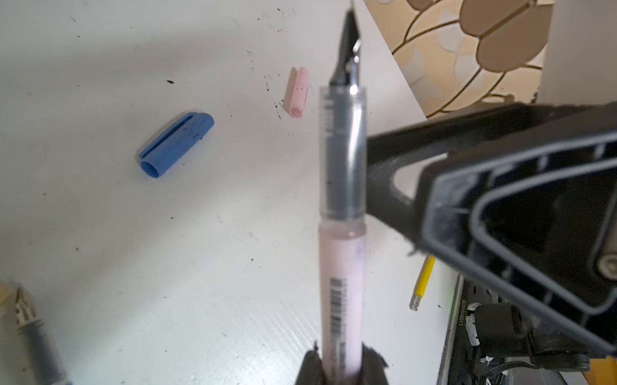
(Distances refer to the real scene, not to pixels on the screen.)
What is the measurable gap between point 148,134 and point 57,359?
12.0 cm

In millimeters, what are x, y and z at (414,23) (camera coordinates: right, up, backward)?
(201, 295, -541)

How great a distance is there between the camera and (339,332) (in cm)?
7.2

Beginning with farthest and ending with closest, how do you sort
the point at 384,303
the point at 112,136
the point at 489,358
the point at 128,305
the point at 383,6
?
the point at 383,6, the point at 489,358, the point at 384,303, the point at 112,136, the point at 128,305

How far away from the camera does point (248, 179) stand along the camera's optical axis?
24.1 centimetres

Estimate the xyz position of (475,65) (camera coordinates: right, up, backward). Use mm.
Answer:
(307, 218, -516)

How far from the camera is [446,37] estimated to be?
0.523 metres

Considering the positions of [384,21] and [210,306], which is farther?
[384,21]

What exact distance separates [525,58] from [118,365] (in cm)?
63.3

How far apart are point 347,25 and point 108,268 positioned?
0.168 metres

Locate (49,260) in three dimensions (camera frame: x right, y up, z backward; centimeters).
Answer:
(-12.0, -3.0, -15.5)

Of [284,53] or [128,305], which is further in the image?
[284,53]

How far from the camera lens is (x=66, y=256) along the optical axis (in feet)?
0.521

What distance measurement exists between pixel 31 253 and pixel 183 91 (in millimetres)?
128

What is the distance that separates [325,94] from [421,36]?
1.924 feet

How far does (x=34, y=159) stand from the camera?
164mm

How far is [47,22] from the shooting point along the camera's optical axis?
189mm

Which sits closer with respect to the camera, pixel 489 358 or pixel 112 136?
pixel 112 136

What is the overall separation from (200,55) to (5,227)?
6.34 inches

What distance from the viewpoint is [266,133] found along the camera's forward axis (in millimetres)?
267

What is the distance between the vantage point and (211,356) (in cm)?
18.3

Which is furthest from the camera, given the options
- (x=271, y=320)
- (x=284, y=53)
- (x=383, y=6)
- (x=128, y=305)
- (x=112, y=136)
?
(x=383, y=6)

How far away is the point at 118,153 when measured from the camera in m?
0.188
